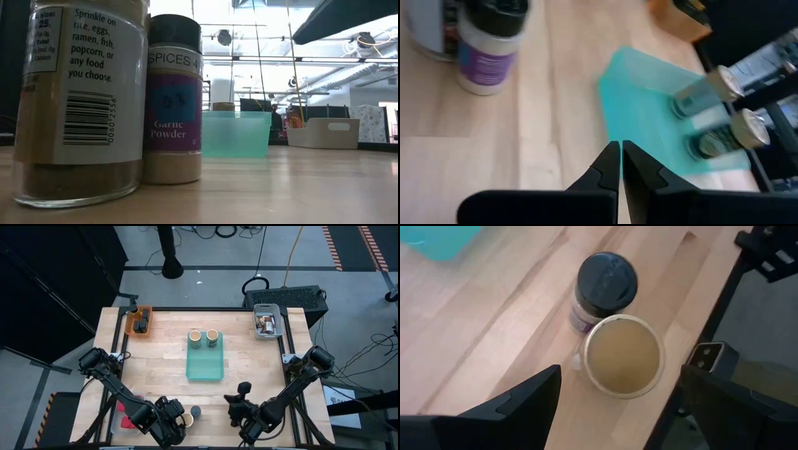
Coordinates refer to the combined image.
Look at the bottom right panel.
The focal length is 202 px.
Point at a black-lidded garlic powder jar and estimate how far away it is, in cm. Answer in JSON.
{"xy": [605, 285], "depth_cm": 14.1}
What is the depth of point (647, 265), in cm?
27.8
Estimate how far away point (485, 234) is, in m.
0.23
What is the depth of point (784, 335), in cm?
137.0
